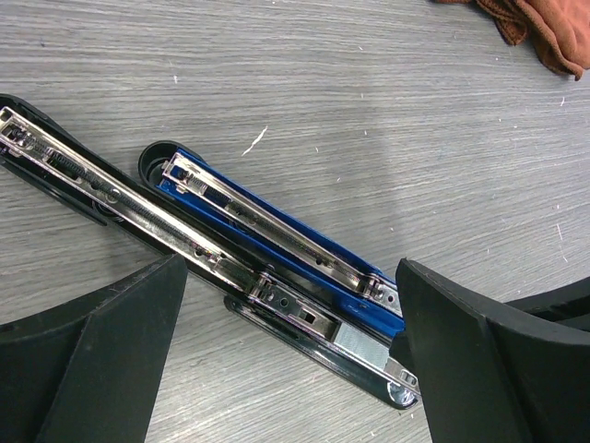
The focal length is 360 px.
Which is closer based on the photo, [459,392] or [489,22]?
[459,392]

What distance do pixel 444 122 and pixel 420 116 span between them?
0.026 m

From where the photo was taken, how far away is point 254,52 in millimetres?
225

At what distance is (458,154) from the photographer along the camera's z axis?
29.5 cm

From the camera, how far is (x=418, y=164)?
0.903 feet

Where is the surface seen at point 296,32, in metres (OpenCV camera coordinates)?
(0.001, -0.127, 0.239)

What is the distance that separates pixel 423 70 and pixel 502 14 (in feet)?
0.370

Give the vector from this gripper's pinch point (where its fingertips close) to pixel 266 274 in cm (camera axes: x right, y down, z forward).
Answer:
(-1.2, 0.9, 3.8)

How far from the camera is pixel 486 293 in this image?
0.294 metres

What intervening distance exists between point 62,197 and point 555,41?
1.388 feet

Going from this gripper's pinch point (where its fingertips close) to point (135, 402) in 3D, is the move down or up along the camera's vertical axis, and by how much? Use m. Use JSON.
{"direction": "down", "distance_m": 0.036}

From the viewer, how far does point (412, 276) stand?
0.425ft

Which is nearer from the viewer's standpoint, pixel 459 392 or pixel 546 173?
pixel 459 392

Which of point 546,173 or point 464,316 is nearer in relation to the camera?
point 464,316

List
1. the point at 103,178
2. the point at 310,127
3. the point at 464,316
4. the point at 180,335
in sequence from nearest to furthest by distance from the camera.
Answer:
1. the point at 464,316
2. the point at 103,178
3. the point at 180,335
4. the point at 310,127

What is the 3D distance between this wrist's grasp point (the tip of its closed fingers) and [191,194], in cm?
6.3

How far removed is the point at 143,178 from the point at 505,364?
15.6 centimetres

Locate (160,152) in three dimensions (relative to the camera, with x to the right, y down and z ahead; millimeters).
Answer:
(-66, -35, 176)

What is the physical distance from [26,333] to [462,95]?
0.331m

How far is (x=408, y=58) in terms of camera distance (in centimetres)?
28.1

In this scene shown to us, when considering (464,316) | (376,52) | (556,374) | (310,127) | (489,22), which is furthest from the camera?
(489,22)

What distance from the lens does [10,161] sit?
15.2 centimetres

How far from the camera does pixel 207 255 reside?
0.587 ft

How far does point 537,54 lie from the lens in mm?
358

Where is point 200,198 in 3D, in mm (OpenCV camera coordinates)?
(-46, -12, 177)

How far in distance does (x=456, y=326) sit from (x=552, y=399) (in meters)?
0.034

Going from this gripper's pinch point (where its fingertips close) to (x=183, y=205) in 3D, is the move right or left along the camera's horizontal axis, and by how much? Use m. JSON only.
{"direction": "left", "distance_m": 0.051}
